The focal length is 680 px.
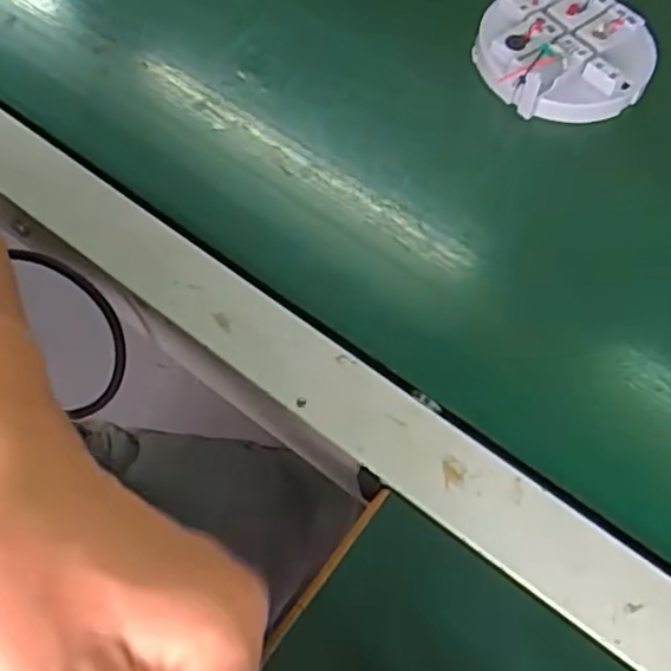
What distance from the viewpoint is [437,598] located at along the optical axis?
27.8 cm

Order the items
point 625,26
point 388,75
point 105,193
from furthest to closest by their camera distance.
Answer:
point 388,75
point 625,26
point 105,193

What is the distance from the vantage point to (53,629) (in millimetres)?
183

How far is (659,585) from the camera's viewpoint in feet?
0.905

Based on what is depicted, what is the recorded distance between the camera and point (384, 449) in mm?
300

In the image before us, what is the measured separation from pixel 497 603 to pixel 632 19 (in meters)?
0.347

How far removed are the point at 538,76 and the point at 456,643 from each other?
29.8cm

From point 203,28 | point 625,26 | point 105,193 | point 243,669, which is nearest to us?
point 243,669

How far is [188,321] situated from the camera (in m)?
0.325

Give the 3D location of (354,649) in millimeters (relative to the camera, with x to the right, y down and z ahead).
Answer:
(8, 126, 272)

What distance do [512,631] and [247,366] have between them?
15.9cm

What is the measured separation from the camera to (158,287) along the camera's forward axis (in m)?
0.332

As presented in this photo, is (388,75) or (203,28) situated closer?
(388,75)

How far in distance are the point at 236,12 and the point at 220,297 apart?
703 millimetres

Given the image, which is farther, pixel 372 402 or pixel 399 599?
pixel 372 402

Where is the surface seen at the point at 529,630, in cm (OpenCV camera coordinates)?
(7.8, 11.8, 27.1)

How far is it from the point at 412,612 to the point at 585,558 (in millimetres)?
75

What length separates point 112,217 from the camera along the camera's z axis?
13.87 inches

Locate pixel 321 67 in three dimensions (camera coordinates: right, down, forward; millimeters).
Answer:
(-18, -348, 888)

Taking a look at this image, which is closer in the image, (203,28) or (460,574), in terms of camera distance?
(460,574)

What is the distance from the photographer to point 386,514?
28.7 cm

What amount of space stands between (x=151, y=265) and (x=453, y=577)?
0.660 ft

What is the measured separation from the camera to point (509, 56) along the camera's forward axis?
39.6cm
